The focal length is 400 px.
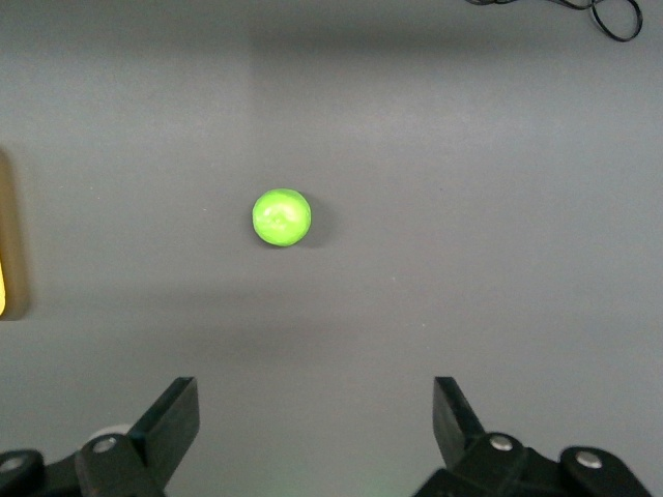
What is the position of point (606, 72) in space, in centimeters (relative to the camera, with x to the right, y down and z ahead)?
(37.1, -24.2, 54.1)

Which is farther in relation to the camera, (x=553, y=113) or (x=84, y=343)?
(x=84, y=343)

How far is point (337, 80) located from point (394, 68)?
3.09 inches

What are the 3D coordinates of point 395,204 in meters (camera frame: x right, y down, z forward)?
(0.087, -0.065, 0.574)

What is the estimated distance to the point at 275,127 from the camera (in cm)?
55.4

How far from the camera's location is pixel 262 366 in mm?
622

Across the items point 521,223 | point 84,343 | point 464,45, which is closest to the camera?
point 464,45

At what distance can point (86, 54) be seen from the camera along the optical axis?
0.537 metres

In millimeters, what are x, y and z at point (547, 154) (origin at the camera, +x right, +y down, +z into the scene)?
(300, -134, 560)

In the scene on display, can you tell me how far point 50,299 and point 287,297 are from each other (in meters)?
0.361

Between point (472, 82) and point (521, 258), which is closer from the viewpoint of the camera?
point (472, 82)

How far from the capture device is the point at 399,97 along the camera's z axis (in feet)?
1.794

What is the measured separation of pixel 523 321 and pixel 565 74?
1.168 ft

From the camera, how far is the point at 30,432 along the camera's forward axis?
0.645m

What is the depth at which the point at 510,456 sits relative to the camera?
9.9cm

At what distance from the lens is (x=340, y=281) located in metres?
0.596

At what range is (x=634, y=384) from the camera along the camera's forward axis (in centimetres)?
62.7

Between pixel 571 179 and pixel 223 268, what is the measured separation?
518mm

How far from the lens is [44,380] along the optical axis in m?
0.628

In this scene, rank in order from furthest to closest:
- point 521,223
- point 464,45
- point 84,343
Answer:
1. point 84,343
2. point 521,223
3. point 464,45

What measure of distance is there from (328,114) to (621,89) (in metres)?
0.402

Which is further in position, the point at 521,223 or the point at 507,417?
the point at 507,417

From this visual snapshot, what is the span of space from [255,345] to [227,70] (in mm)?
397
